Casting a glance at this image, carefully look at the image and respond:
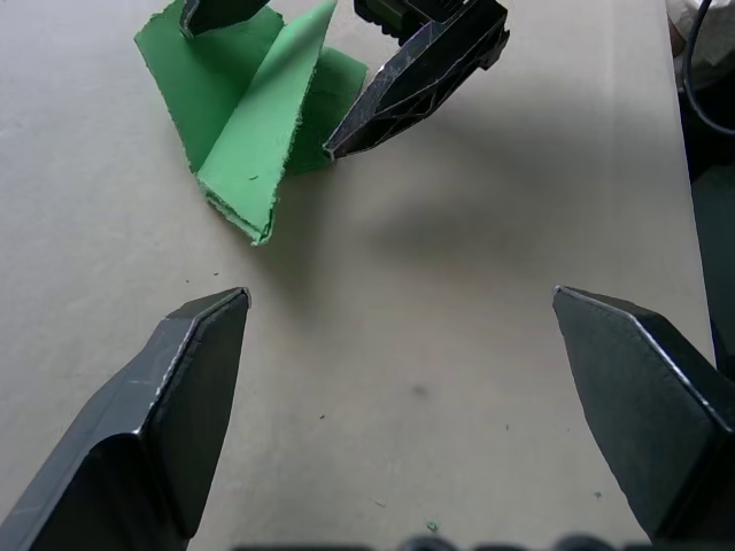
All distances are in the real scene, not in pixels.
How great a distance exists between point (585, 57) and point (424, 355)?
10.02 inches

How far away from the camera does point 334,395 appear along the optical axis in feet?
0.427

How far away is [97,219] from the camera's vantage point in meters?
0.135

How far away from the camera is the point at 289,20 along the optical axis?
214mm

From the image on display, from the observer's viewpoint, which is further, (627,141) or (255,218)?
(627,141)

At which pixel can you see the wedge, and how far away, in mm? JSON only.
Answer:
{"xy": [258, 121], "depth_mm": 158}

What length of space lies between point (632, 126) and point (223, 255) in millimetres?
244

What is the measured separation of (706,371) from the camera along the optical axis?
0.211ft

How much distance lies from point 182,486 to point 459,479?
0.085 m

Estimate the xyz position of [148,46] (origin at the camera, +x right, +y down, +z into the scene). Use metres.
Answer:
(-0.073, -0.076, 0.149)

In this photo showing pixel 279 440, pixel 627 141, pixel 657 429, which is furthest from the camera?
pixel 627 141

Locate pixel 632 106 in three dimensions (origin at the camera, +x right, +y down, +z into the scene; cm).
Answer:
(16.2, -10.3, 27.4)

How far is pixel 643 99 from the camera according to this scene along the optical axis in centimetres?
28.2

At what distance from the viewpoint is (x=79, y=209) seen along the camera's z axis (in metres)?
0.136

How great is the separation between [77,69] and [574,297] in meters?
0.184

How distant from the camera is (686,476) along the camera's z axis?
0.204ft

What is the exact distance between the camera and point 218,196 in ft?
0.468

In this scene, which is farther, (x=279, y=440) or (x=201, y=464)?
(x=279, y=440)
